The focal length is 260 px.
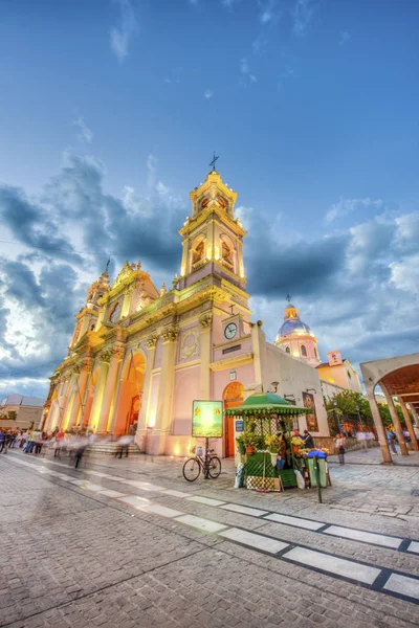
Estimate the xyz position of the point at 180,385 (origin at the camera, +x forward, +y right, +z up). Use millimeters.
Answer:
(18562, -2066, -5146)

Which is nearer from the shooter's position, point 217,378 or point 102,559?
point 102,559

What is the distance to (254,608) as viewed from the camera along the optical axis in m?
2.21

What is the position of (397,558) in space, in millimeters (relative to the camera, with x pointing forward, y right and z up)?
(3096, 2249, -2926)

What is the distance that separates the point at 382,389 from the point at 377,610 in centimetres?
1560

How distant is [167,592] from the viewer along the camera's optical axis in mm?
2432

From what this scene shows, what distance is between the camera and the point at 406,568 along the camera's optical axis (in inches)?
112

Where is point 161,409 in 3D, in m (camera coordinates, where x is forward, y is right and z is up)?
(17.84, -3.29, -6.61)

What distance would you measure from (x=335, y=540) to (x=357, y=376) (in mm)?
55265

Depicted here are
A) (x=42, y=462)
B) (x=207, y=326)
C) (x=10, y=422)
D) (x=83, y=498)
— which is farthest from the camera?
(x=10, y=422)

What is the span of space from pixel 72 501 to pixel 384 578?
231 inches

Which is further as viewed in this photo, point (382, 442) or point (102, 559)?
point (382, 442)

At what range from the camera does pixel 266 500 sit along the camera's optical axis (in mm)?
6066

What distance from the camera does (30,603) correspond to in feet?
7.36

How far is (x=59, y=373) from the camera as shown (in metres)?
41.7

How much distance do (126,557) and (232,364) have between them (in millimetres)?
12610

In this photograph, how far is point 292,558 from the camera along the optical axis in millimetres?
3104

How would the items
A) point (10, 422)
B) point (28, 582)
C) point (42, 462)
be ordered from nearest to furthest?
point (28, 582), point (42, 462), point (10, 422)

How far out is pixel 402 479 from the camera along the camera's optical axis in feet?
27.0

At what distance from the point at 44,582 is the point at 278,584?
2353 millimetres

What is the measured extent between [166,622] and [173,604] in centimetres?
25

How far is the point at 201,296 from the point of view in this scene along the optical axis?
1902cm
